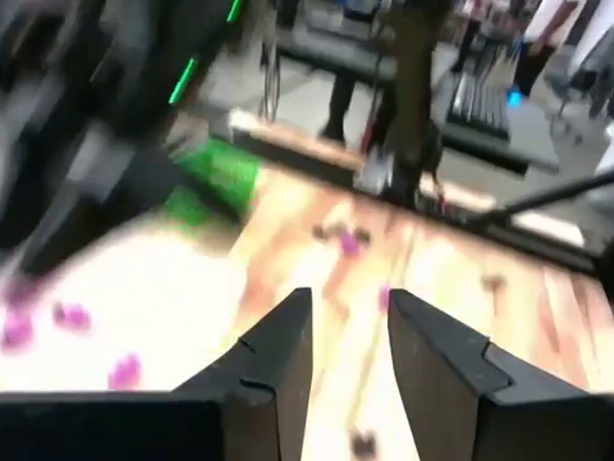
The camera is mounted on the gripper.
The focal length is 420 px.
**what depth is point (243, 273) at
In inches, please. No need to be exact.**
21 in

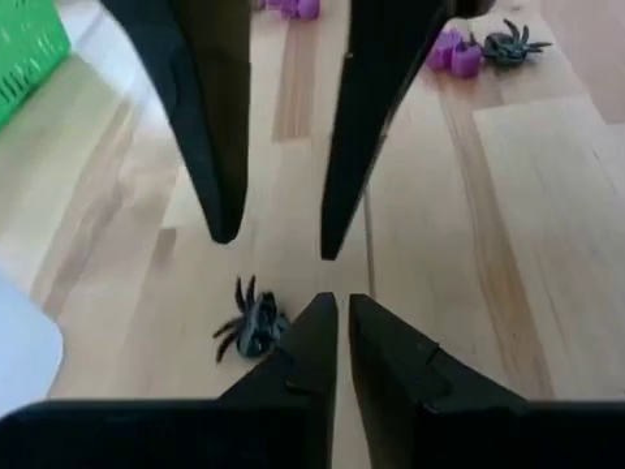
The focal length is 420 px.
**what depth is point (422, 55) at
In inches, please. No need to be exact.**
4 in

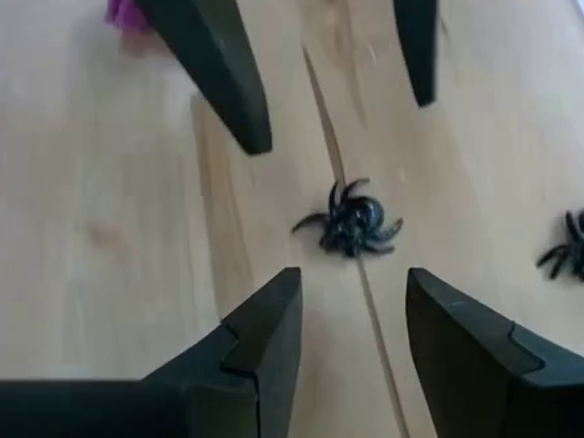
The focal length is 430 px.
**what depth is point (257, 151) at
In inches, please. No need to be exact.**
4 in

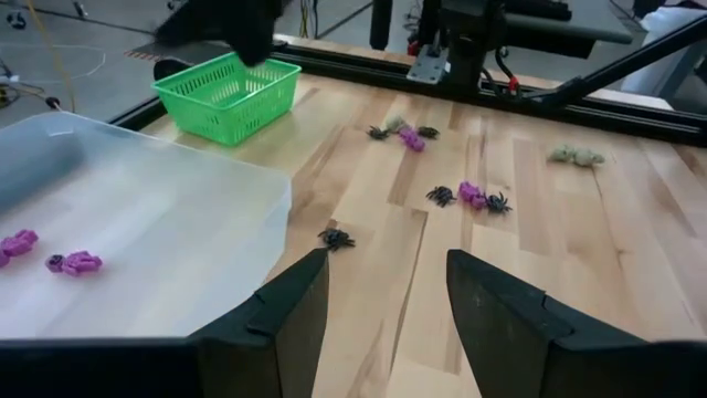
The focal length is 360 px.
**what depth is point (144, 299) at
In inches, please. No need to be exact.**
10 in

